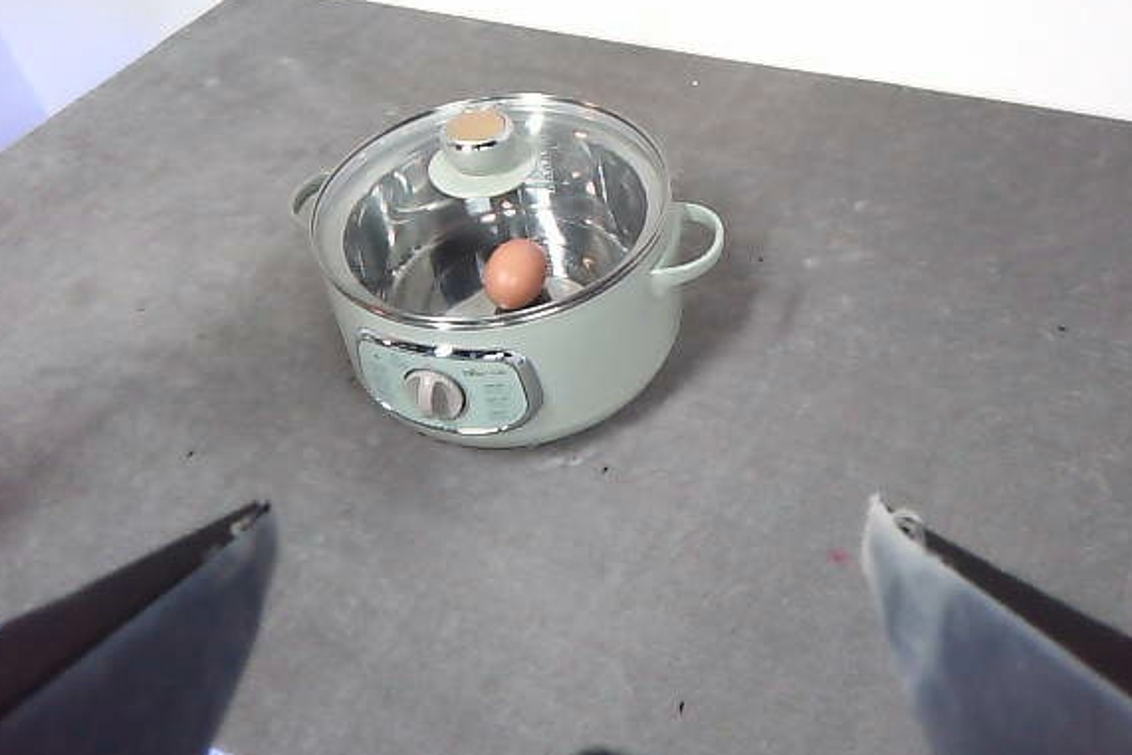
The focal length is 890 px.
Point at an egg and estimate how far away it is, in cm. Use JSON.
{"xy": [518, 262], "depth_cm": 63.2}
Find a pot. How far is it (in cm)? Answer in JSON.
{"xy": [407, 222], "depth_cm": 66.1}
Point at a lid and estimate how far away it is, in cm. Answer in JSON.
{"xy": [478, 173], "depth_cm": 56.3}
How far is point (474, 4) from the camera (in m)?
1.04
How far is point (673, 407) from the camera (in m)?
0.63
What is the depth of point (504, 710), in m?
0.50
